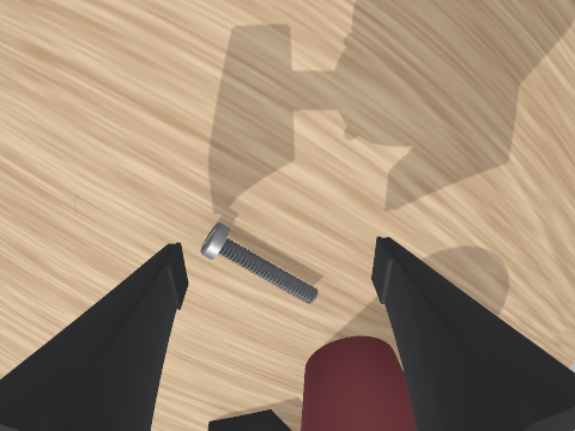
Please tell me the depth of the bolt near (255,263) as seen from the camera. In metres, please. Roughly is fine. 0.14
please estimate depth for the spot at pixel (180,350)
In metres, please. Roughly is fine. 0.18
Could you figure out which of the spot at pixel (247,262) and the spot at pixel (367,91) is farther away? spot at pixel (247,262)
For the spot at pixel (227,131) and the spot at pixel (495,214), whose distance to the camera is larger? spot at pixel (495,214)
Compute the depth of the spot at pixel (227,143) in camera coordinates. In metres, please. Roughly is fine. 0.13
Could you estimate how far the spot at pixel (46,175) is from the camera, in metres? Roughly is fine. 0.13
